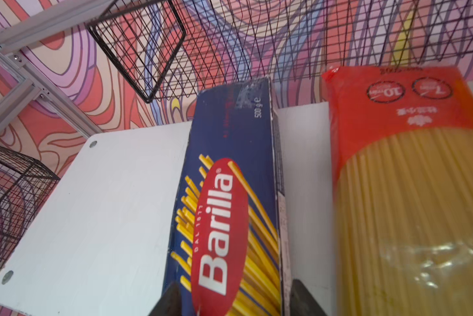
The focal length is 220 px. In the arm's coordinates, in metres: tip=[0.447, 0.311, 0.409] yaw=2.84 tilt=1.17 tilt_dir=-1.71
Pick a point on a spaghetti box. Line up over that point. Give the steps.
Spaghetti box: at (227, 262)
Where the gripper would land: (237, 297)
Error right in the picture ≈ -0.005 m
Error up in the picture ≈ 0.015 m
Picture right, in the arm's axes = (cos(yaw), sin(yaw)) = (cos(2.84), sin(2.84)) = (-0.955, 0.297)
Picture up, in the arm's axes = (-sin(yaw), cos(yaw)) = (-0.297, -0.955)
Move = error right × picture right + error up × picture up = -0.005 × (-0.955, 0.297) + 0.015 × (-0.297, -0.955) = (0.000, -0.016) m
New position = tip + move = (0.447, 0.311) + (0.000, -0.016) = (0.447, 0.295) m
Distance to move = √(0.000² + (-0.016)²) = 0.016 m
Lined up before the move (within 0.02 m)? 0.016 < 0.02, so yes
